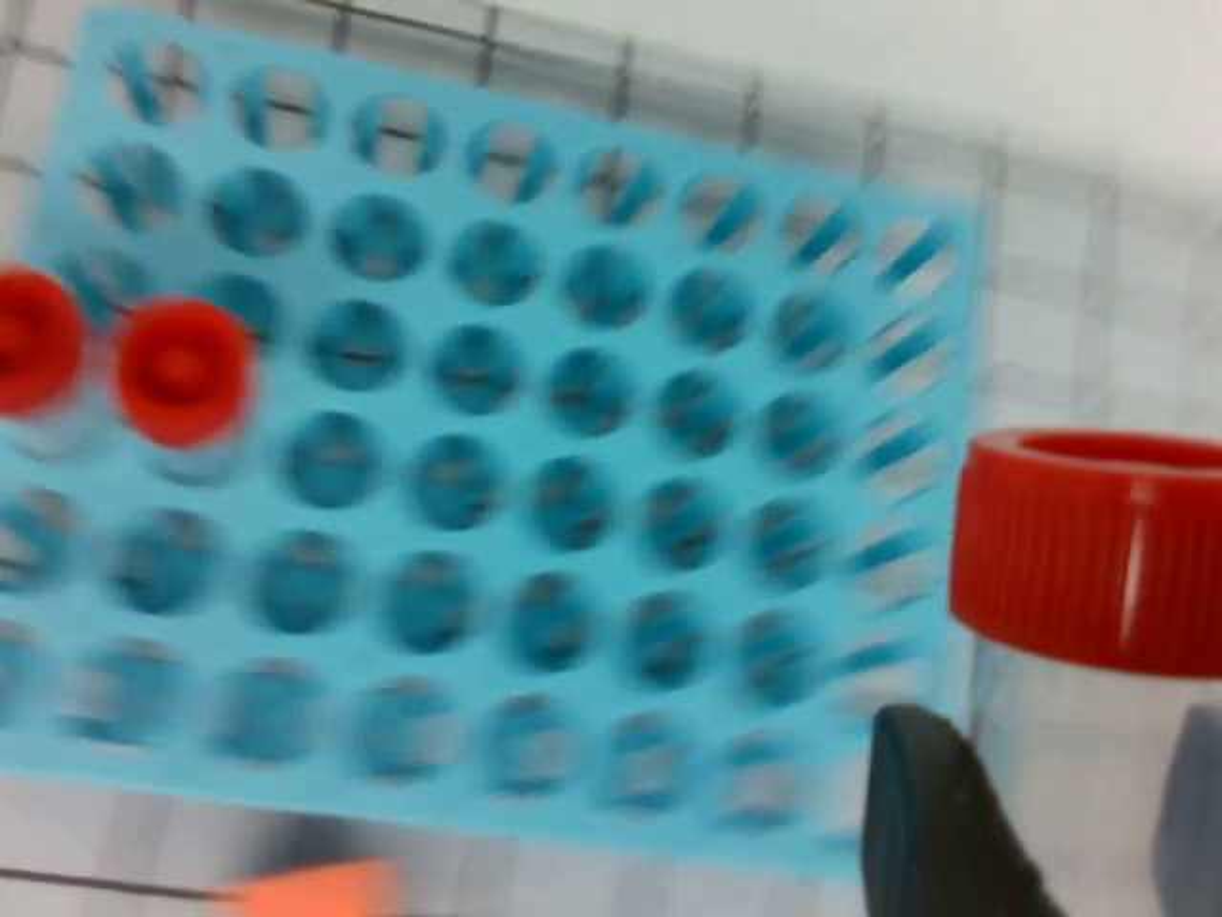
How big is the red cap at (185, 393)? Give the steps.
Actual span: about 3.2 cm
Edge pixels: (185, 298), (185, 447)
Span in pixels = 447 - 298 = 149 px
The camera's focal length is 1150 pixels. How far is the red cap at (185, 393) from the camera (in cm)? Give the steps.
Depth = focal length * actual span / span in pixels = 1150 * 3.2 / 149 = 24.7 cm
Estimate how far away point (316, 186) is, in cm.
31.7
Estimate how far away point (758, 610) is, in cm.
31.6
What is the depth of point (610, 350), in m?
0.324
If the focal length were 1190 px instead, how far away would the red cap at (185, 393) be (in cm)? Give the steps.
Depth = focal length * actual span / span in pixels = 1190 * 3.2 / 149 = 25.6 cm
